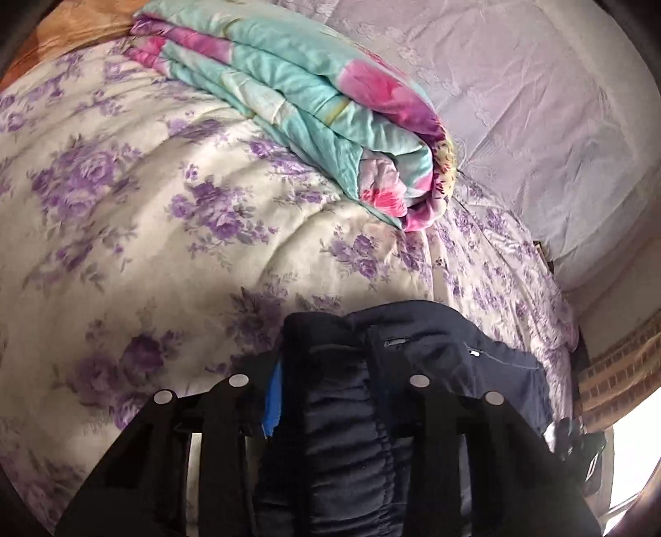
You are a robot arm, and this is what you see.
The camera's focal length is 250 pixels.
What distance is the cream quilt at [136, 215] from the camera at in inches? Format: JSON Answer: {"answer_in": 3.5}
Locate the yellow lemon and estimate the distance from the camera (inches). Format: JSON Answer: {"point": null, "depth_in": null}
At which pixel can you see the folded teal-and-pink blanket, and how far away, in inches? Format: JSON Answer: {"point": [298, 108], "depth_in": 7.2}
